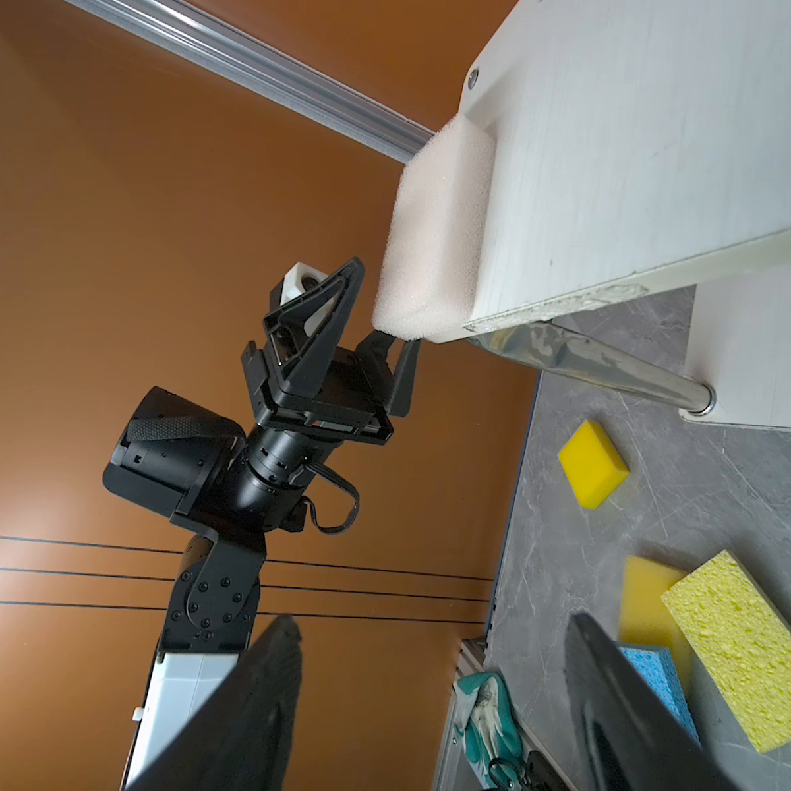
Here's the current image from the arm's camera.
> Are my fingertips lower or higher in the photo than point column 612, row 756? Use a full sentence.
The fingertips are higher in the photo.
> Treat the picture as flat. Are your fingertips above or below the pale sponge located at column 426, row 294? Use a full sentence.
The fingertips appear below the pale sponge located at column 426, row 294 in the picture.
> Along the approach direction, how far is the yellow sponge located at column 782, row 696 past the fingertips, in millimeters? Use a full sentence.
The forward distance from the fingertips along the tool axis to the yellow sponge located at column 782, row 696 is 140 millimeters.
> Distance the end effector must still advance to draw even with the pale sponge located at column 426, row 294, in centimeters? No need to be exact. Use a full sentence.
Only counting the approach direction, the pale sponge located at column 426, row 294 is forward of the fingertip plane by 18 centimeters.
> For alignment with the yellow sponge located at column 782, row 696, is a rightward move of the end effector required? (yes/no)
yes
